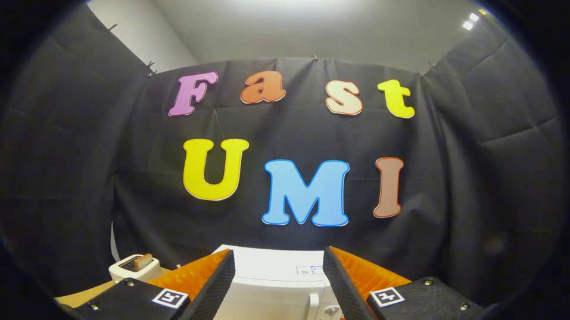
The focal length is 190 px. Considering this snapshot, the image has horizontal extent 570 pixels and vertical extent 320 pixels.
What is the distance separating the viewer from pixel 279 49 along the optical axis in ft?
6.28

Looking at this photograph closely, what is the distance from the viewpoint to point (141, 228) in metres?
0.71

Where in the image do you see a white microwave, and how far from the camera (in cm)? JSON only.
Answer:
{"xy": [276, 297], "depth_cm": 33.2}

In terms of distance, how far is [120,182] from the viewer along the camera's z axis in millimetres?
747

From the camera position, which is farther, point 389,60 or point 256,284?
point 389,60

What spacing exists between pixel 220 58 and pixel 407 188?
2489 millimetres

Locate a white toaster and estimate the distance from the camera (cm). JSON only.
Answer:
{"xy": [134, 267], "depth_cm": 38.7}

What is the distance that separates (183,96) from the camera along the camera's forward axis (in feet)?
3.02

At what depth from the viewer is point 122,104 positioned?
0.77m

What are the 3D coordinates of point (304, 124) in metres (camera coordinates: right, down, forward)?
(0.083, -0.178, 0.837)

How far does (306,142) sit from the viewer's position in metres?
0.81

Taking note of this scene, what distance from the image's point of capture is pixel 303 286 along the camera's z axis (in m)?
0.35

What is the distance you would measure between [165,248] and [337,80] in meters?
1.29

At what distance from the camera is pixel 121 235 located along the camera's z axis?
69.0 centimetres

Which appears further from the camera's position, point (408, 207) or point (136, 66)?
point (136, 66)

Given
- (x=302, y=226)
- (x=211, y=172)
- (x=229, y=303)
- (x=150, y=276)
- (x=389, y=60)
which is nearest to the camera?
(x=229, y=303)

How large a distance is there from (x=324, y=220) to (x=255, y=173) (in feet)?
1.16

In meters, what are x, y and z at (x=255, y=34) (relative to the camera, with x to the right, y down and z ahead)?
(-0.315, -1.609, 1.708)

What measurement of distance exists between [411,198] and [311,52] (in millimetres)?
2019
